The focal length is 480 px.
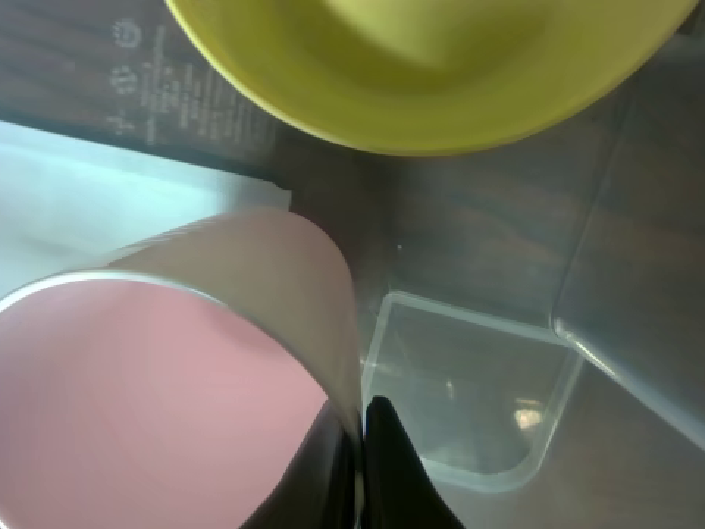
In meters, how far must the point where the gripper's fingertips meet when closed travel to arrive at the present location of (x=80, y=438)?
0.066

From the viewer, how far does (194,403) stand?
5.45 inches

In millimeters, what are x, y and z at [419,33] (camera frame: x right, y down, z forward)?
(20, -71, 144)

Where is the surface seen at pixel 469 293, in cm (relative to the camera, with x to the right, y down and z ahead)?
(4.3, 1.1, 17.8)

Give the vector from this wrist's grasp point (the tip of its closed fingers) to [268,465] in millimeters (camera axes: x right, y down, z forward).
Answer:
(-23, 19, 33)

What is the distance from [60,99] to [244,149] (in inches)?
2.79

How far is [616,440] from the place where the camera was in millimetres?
187

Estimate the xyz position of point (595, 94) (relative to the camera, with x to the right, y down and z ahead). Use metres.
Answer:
(0.048, -0.034, 0.094)

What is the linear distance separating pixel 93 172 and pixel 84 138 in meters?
0.013

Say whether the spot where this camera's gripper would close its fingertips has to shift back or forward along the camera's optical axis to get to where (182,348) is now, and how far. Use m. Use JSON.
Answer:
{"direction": "forward", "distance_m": 0.053}

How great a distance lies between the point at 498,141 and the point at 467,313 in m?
0.092

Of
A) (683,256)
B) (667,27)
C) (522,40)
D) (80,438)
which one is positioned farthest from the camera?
(683,256)

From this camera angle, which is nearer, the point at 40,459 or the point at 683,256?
the point at 40,459

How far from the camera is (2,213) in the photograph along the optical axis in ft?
0.611

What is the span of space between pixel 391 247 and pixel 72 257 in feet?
0.412

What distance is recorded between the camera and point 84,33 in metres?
0.167

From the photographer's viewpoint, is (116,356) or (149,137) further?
(149,137)

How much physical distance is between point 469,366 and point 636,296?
2.59 inches

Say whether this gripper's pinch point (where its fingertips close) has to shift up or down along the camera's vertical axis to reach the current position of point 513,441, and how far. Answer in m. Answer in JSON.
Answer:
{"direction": "down", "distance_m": 0.037}

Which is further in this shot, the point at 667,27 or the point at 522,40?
the point at 522,40

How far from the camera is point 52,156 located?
179 mm

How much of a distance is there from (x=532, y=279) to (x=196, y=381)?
12.1 cm

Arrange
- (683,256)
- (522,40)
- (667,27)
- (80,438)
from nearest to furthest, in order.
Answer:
(667,27)
(80,438)
(522,40)
(683,256)

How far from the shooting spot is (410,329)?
183 mm

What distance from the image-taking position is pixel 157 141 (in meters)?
0.174

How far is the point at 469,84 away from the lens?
142 millimetres

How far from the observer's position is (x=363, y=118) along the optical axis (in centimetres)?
11.9
